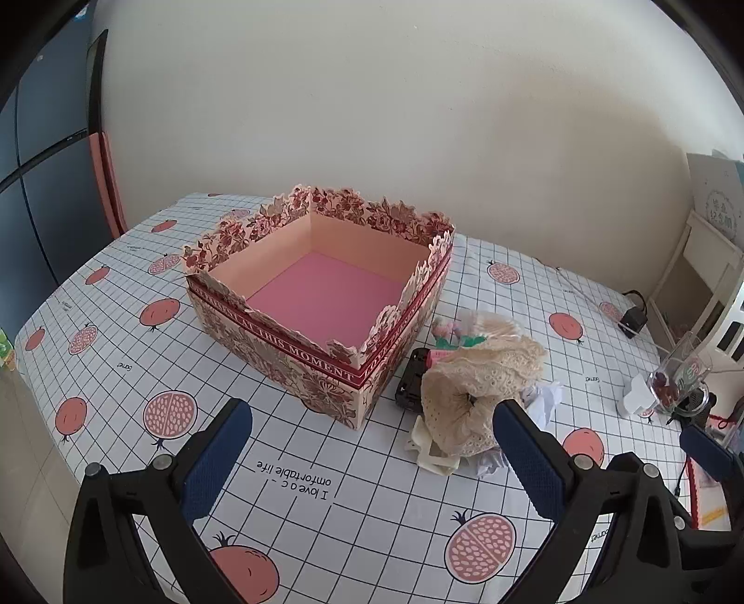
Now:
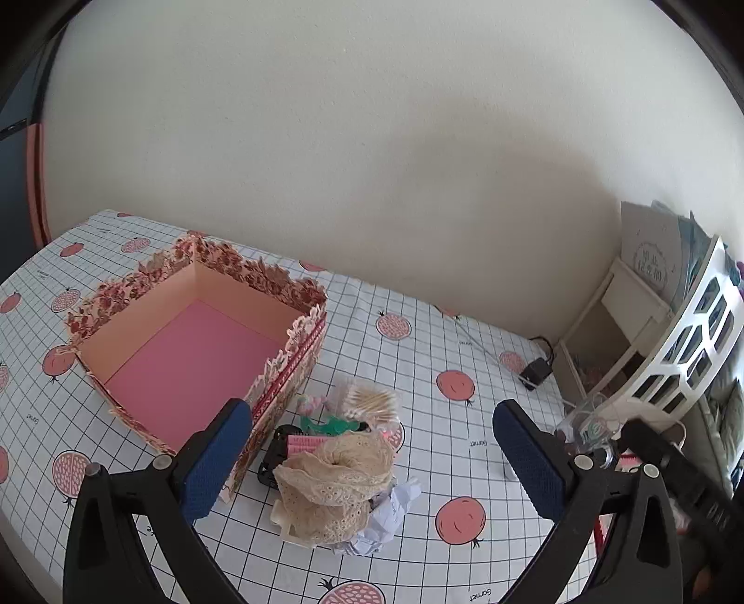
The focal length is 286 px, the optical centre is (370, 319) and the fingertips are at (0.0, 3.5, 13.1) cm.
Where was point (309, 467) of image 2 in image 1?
[470, 355]
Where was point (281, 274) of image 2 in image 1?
[406, 211]
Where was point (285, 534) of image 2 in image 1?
[425, 455]
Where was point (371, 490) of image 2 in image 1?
[531, 377]
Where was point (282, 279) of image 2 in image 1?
[407, 216]
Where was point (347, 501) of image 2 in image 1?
[510, 388]
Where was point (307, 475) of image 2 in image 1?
[470, 362]
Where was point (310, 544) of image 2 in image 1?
[453, 462]
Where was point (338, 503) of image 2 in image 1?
[501, 391]
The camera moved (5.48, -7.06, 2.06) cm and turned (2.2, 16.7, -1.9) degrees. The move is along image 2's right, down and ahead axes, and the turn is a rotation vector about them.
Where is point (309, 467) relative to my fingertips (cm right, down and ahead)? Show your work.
Match in image 1: (470, 355)
Lens distortion: too large to triangulate
Depth by eye ≈ 18.1 cm
Right of the camera ≈ -4.4 cm
Down from the camera ≈ 10.5 cm
Offset = (right, down, depth) − fingertips = (-4.4, 10.5, 18.1) − (0.0, 3.5, 13.1) = (-4.4, 7.0, 5.0) cm
Between the fingers? no
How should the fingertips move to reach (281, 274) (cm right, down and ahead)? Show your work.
Match in image 1: (406, 211)
Lens distortion: too large to triangulate
Depth by eye ≈ 32.7 cm
Right of the camera ≈ -10.7 cm
Down from the camera ≈ -5.4 cm
Offset = (right, down, depth) − fingertips = (-10.7, -5.4, 32.7) − (0.0, 3.5, 13.1) = (-10.7, -8.9, 19.6) cm
Between the fingers? no
